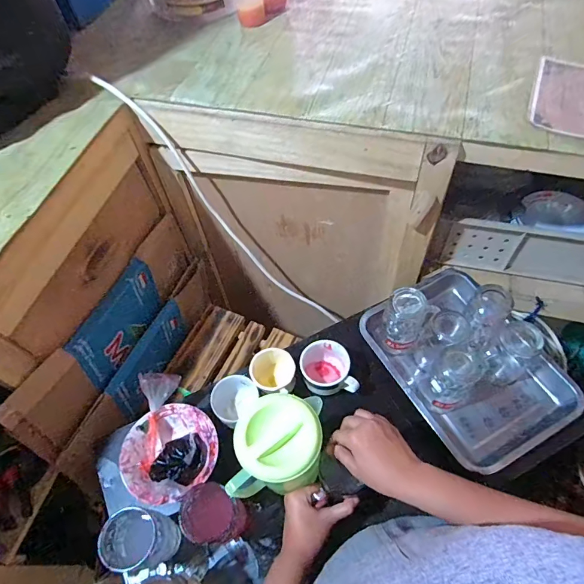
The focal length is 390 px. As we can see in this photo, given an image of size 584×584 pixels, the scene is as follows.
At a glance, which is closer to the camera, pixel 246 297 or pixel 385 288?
pixel 385 288

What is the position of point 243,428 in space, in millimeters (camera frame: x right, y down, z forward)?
(-62, 175, 488)

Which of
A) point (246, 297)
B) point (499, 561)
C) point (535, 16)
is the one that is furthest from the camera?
point (246, 297)

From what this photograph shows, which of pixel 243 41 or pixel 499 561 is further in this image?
pixel 243 41

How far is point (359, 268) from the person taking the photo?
987mm

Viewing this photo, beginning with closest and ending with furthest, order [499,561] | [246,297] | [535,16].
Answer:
[499,561] < [535,16] < [246,297]

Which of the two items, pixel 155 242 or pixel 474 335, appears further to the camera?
pixel 155 242

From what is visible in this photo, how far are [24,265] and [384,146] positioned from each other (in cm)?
58.3

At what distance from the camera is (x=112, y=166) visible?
2.440 feet

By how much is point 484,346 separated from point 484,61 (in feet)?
1.707

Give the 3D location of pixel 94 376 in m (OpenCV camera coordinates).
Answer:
(-0.358, 0.156, 0.718)

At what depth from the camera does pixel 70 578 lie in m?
0.738

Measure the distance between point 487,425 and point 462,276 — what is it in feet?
0.968

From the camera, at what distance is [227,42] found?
86.6 centimetres

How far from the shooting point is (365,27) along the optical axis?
2.812 feet

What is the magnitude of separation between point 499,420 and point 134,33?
107.7 cm

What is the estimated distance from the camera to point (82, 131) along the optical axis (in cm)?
70.3

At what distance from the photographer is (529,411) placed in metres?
0.666

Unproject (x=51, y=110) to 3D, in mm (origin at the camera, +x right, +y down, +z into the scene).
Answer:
(-412, -306, 733)

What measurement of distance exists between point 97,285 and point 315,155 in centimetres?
46.4

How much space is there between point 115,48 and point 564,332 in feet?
5.006

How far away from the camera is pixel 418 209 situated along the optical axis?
2.360 feet

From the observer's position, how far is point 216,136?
74.8 cm
